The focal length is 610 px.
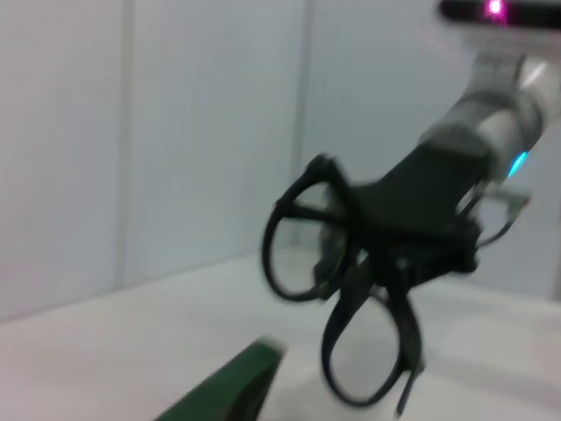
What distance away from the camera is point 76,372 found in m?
0.445

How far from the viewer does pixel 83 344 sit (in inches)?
19.49

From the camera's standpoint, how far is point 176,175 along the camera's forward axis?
0.679 meters

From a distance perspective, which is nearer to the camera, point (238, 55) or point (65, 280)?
point (65, 280)

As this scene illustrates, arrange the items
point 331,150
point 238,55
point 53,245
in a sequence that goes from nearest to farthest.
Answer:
point 53,245, point 238,55, point 331,150

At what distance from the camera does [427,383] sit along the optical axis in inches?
19.57

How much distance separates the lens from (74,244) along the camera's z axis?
0.565 metres

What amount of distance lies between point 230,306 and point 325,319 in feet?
0.328

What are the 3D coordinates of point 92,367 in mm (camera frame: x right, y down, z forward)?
(-140, 118, 456)

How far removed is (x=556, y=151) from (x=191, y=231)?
1.554 feet

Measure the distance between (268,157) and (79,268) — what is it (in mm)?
356

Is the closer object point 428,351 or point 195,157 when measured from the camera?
point 428,351

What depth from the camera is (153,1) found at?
0.591 m

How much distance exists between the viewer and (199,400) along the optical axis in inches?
10.27

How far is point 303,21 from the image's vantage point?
2.890 ft

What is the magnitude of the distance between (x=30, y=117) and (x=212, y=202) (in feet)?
0.962

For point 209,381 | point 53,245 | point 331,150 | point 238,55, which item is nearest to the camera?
point 209,381

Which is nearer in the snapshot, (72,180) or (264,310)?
(72,180)

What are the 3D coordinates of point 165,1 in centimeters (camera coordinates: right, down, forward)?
(-11.3, -20.6, 60.5)

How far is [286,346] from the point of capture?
0.542 meters

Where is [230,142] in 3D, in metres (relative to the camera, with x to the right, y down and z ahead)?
(-0.063, -0.086, 0.762)

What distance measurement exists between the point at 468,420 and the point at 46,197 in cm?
38.3
